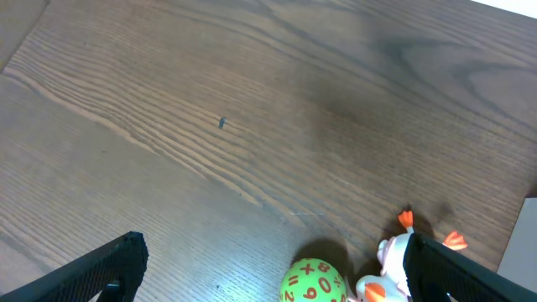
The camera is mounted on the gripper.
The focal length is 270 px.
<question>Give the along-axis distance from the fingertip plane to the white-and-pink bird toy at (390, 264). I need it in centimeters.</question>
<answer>11.7 cm.</answer>
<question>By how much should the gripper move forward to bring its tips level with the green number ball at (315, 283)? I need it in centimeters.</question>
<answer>10.1 cm.</answer>
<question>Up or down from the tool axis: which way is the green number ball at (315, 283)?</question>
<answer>Down.</answer>
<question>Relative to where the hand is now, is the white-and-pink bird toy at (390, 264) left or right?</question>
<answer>Right.</answer>
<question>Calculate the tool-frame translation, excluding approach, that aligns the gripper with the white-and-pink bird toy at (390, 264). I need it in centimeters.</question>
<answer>Right by 11.7 cm; down by 14.2 cm.</answer>
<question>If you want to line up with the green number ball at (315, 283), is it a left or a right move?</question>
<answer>Right.</answer>
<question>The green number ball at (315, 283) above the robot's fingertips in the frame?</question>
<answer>No.</answer>
